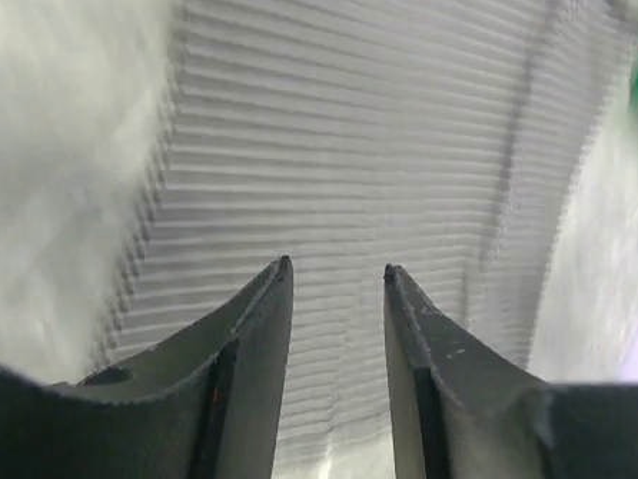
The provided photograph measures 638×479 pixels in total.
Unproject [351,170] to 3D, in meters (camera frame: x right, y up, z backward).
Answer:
(0.020, 0.043, -0.344)

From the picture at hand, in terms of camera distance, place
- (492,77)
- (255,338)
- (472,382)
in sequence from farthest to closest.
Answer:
(492,77), (255,338), (472,382)

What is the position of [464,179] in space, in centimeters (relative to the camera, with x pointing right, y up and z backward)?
(10.8, 4.5, -41.0)

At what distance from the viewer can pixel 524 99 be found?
420 millimetres

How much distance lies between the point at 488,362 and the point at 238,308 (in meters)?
0.049

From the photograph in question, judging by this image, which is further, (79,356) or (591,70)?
(591,70)

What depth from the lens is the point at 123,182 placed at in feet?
0.876

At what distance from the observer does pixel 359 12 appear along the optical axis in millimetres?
306

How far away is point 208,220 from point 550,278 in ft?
1.237

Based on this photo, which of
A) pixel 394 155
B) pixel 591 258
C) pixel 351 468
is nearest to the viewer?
pixel 394 155

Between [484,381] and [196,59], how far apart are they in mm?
232

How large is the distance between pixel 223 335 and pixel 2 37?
0.189 m

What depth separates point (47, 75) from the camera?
0.233 meters

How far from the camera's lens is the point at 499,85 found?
1.302 ft

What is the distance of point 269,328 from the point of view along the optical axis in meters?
0.109

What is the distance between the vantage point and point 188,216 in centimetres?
29.2

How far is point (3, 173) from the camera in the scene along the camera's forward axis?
237mm

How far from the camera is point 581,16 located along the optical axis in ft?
1.398

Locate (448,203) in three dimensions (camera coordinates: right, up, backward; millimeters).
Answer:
(96, 27, -410)

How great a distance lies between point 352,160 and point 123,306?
0.501ft

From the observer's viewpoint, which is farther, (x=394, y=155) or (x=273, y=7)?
(x=394, y=155)

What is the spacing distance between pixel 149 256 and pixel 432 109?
0.202m

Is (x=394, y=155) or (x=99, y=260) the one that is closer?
(x=99, y=260)
